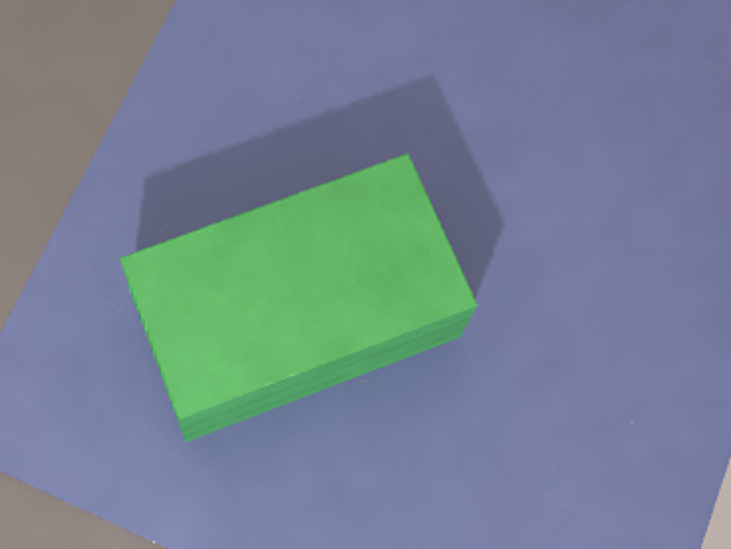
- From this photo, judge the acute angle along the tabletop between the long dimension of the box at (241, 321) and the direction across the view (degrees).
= 23
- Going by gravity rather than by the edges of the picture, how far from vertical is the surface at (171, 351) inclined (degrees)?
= 90
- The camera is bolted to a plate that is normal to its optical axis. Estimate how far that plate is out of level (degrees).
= 18
